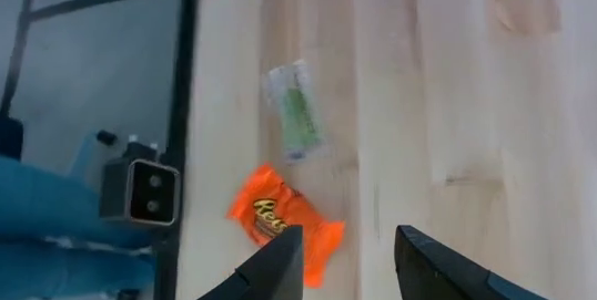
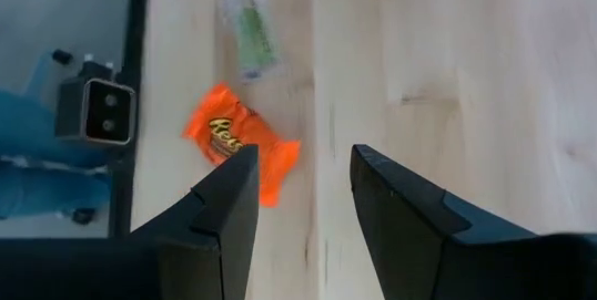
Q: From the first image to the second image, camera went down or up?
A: down
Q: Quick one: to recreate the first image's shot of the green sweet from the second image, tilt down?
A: no
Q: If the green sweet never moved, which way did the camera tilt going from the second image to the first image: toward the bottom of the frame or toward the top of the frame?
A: toward the top of the frame
